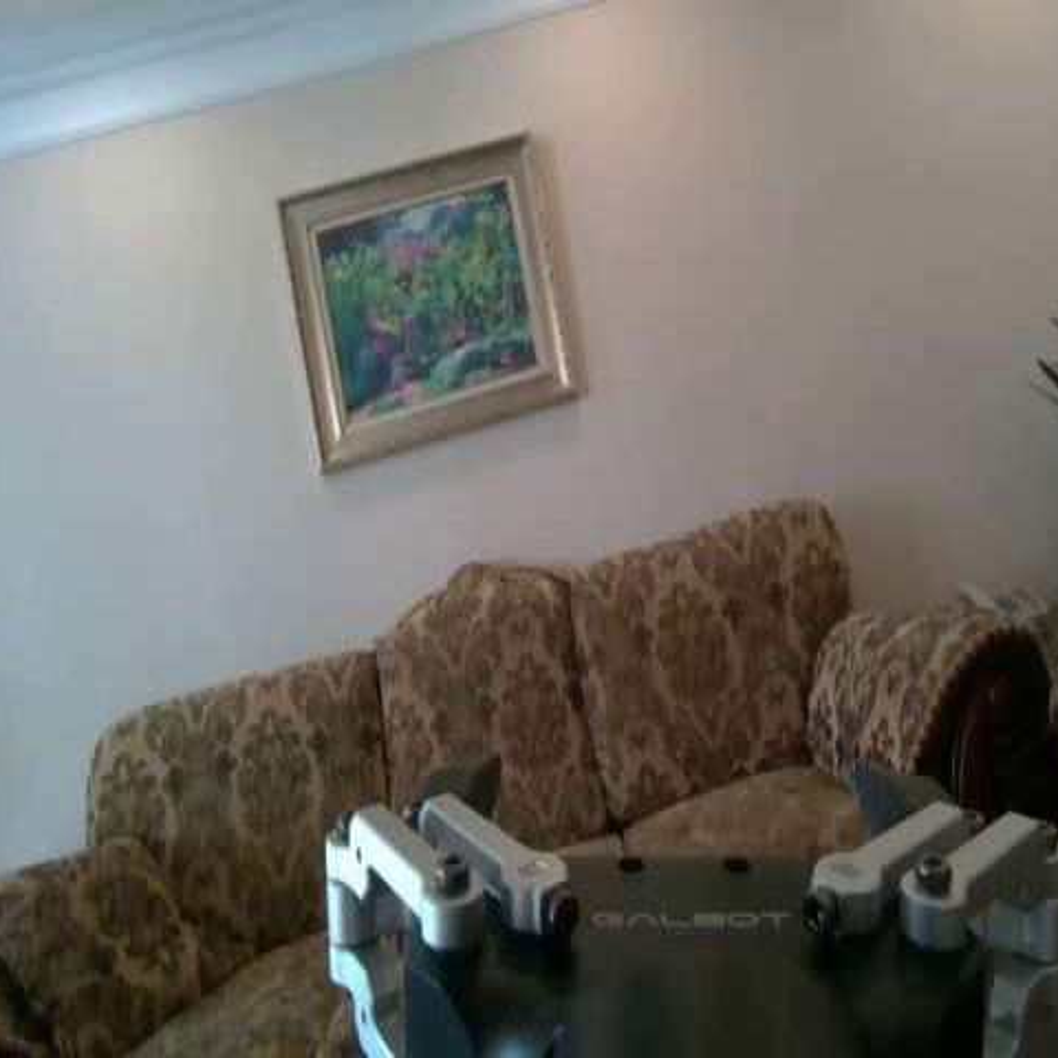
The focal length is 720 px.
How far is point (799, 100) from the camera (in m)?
2.33
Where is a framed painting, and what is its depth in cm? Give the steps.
Pixel: (419, 263)
Opposite edges: (302, 336), (554, 268)
Span in the image = sqrt((554 - 302)^2 + (336 - 268)^2) = 261 px
Real span: about 77.9 cm
Distance from the camera = focal length * real span / span in the image = 720 * 77.9 / 261 = 214.9 cm
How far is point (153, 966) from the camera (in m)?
1.43
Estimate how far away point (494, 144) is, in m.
2.23
